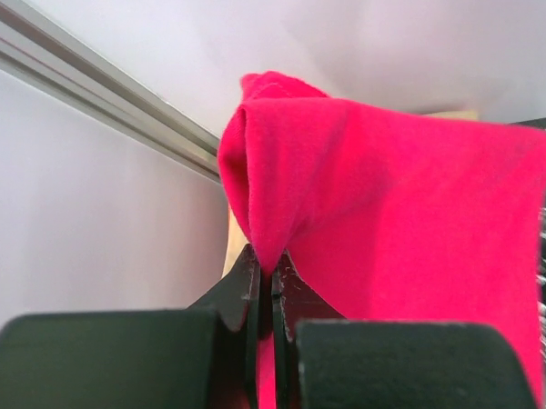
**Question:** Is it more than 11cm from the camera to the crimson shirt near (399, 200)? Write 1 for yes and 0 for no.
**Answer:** 1

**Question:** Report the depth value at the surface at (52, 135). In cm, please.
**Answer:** 22.7

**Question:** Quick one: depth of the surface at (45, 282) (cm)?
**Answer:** 21.5

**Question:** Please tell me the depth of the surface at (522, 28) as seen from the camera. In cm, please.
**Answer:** 21.1

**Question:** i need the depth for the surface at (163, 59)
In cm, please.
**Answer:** 24.1

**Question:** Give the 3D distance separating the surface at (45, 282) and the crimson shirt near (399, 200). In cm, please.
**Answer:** 21.9

